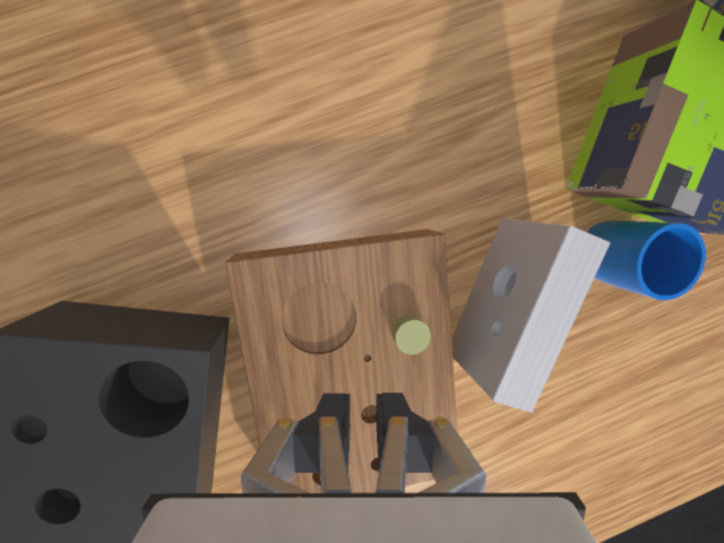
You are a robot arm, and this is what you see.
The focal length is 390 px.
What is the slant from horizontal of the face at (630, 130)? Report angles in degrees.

approx. 90°

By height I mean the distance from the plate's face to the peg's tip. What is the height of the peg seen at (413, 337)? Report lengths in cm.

approx. 1 centimetre

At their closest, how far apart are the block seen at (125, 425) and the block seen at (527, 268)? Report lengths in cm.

approx. 13 centimetres

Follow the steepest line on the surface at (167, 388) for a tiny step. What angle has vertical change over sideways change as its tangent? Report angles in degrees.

approx. 0°

